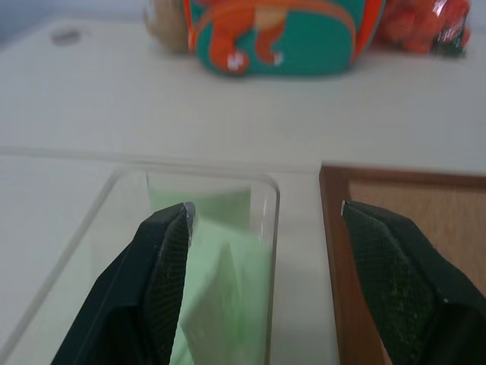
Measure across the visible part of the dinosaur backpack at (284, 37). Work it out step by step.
Real size ≈ 22.1 cm
Opposite edges: (189, 37), (371, 37)
Size in the image = 371 − 189 = 182 px
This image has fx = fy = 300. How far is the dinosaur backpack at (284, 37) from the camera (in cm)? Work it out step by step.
Distance = focal length × real size ÷ size in the image = 300 × 22.1 ÷ 182 = 36.4 cm
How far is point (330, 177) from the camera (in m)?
0.231
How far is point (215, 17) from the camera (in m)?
0.330
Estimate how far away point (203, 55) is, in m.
0.358
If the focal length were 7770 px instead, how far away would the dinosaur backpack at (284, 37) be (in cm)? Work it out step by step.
Distance = focal length × real size ÷ size in the image = 7770 × 22.1 ÷ 182 = 943.5 cm
